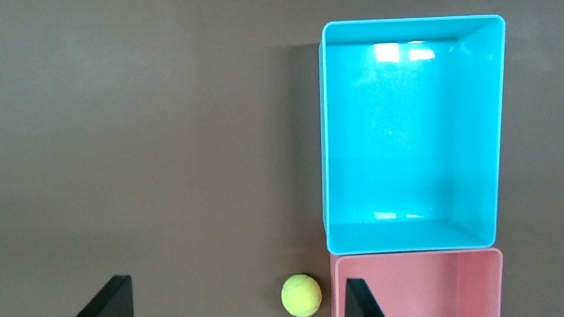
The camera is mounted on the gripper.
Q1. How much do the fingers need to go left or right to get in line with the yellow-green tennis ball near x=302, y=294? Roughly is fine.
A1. 73 millimeters to the right, approximately.

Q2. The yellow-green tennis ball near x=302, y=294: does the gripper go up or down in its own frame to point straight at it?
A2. The gripper should go down.

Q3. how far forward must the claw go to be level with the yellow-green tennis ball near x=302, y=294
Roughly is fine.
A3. About 390 millimeters along the axis.

